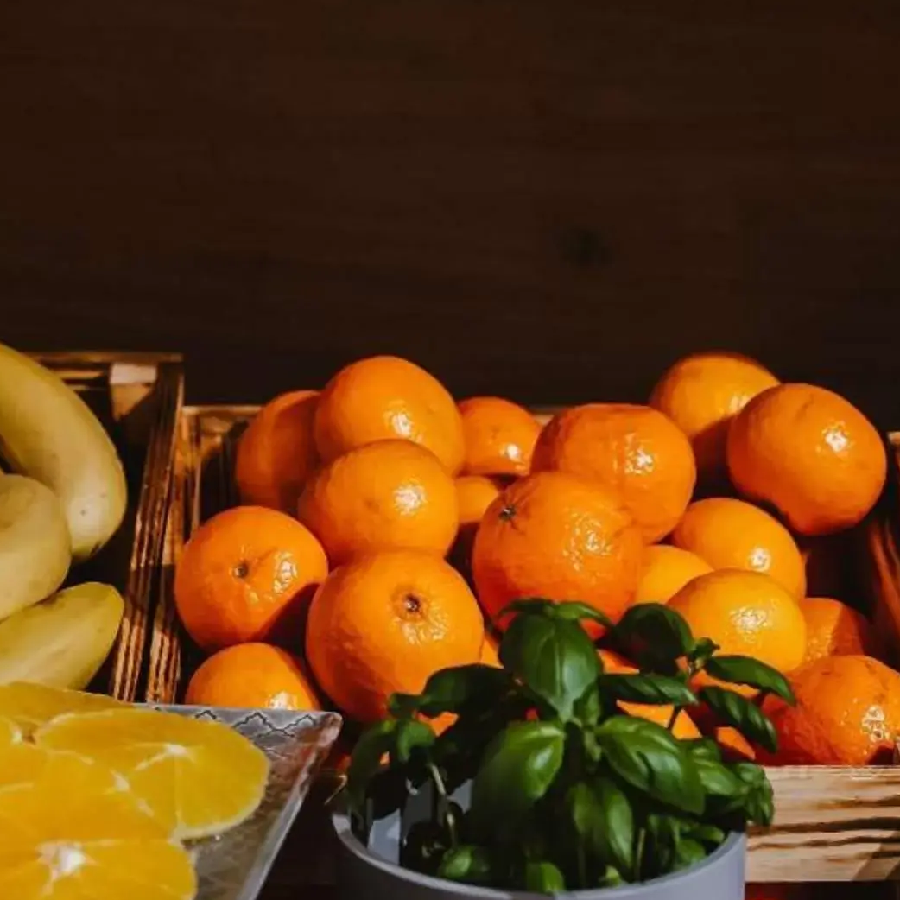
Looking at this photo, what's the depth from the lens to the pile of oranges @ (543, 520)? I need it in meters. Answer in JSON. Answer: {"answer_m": 1.27}
